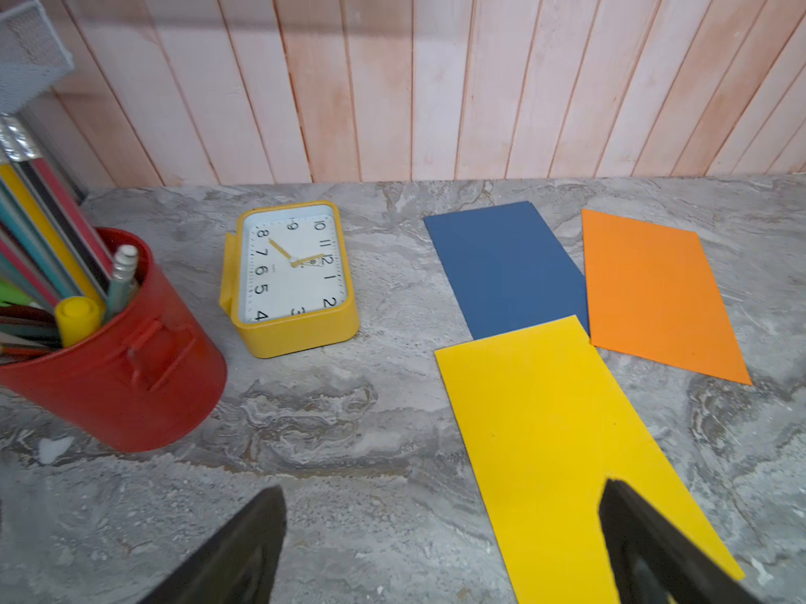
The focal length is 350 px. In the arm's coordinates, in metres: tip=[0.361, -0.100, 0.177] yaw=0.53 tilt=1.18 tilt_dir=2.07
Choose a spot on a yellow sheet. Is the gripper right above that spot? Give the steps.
Yellow sheet: at (554, 432)
Spot straight below the gripper: (426, 567)
Error right in the picture ~ 0.100 m
Error up in the picture ~ 0.083 m
Picture right, in the arm's axes = (cos(yaw), sin(yaw)) = (cos(0.53), sin(0.53)) = (0.863, 0.506)
Picture up, in the arm's axes = (-sin(yaw), cos(yaw)) = (-0.506, 0.863)
Move = error right * picture right + error up * picture up = 0.100 * (0.863, 0.506) + 0.083 * (-0.506, 0.863) = (0.044, 0.122) m
Goal = tip + move = (0.361, -0.100) + (0.044, 0.122) = (0.405, 0.022) m
Length of the move = sqrt(0.044**2 + 0.122**2) = 0.130 m
Lined up (within 0.02 m)? 0.130 >= 0.02, so no
